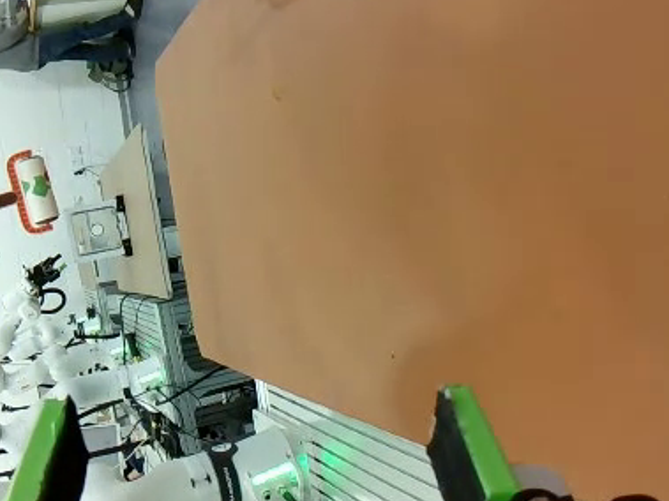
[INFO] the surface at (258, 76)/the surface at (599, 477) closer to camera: the surface at (599, 477)
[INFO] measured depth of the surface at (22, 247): 130in
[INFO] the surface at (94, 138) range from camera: 142in
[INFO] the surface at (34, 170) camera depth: 36in
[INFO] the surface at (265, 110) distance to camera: 32in
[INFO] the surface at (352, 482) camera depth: 36in
